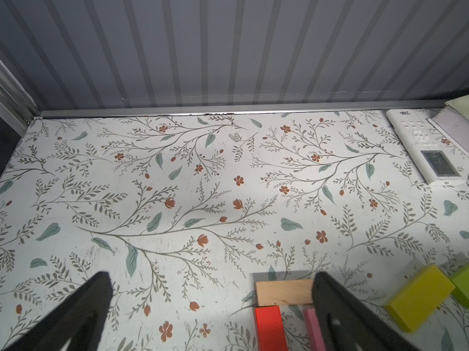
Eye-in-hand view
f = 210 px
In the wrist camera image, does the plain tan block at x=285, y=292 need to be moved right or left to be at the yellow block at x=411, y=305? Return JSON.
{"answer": "right"}
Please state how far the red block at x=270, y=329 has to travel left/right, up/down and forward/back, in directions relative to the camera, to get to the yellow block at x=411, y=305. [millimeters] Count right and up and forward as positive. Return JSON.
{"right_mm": 171, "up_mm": 15, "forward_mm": 14}
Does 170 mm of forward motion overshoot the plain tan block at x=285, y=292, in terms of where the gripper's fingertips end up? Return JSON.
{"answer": true}
